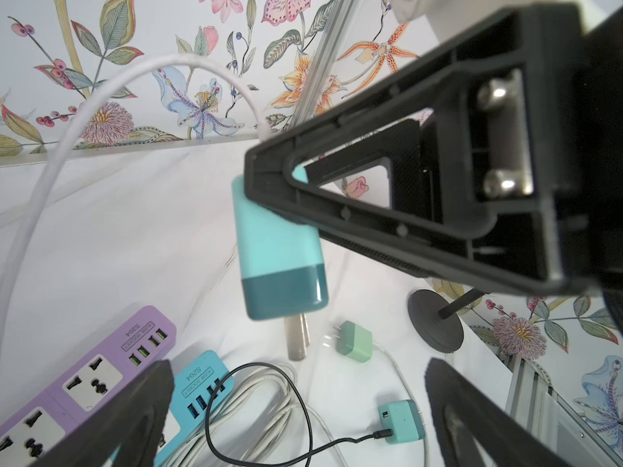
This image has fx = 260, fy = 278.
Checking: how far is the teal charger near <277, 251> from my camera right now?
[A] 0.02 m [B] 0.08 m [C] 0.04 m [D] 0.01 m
[B]
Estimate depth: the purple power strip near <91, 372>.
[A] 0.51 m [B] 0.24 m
[B]
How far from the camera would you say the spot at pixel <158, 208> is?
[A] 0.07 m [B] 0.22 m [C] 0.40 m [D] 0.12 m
[C]
